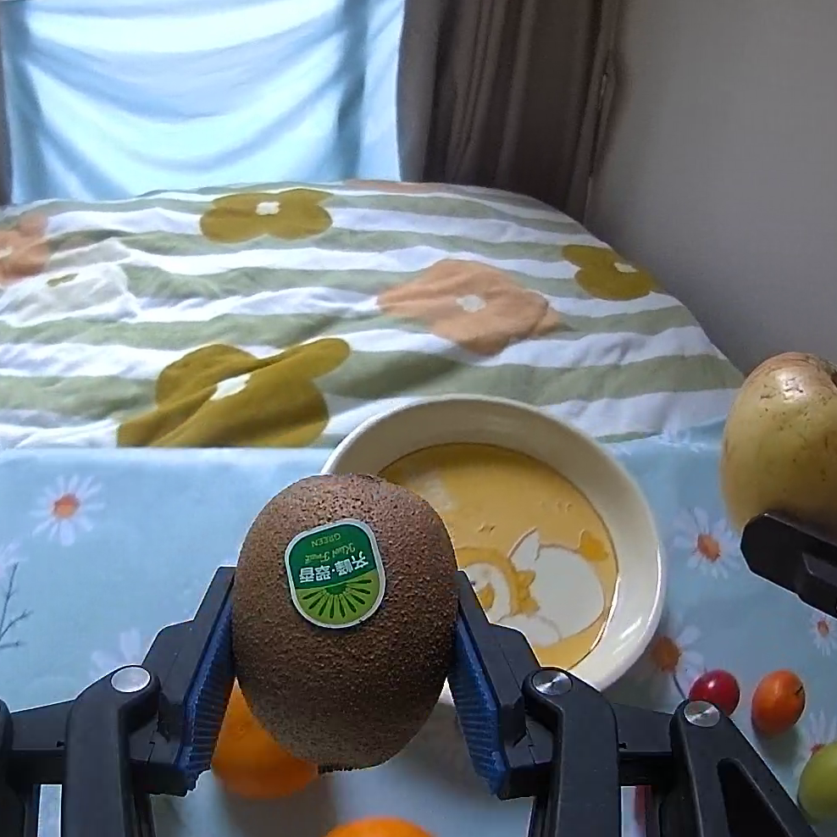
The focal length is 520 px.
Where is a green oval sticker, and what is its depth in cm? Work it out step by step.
Pixel: (336, 579)
Edges: (288, 588), (384, 564)
Span in the image = √((384 − 288)² + (588 − 564)²) = 99 px
Real span ≈ 1.8 cm
Depth = focal length × real span / span in the image = 520 × 1.8 / 99 = 9.5 cm
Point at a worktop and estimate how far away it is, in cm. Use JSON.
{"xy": [76, 575], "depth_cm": 26.3}
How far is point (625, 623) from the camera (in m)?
0.234
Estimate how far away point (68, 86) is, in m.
1.006
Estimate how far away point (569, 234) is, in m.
1.041
